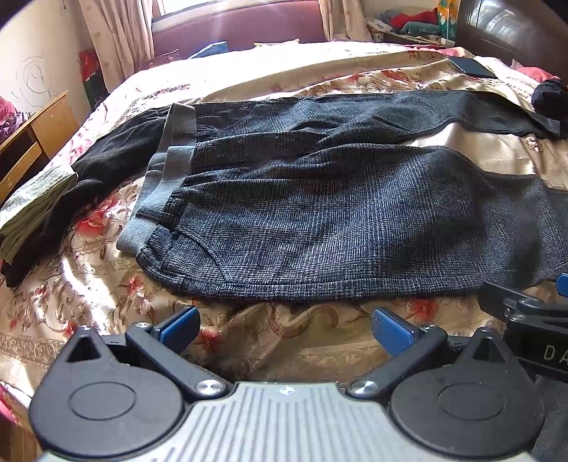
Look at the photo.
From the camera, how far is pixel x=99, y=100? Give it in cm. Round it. 161 centimetres
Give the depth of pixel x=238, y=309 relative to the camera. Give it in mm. 217 millimetres
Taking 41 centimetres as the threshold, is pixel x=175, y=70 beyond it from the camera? yes
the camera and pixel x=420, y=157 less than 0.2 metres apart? no
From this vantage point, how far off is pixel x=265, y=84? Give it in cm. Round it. 48 centimetres
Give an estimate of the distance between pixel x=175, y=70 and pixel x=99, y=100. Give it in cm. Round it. 144 centimetres
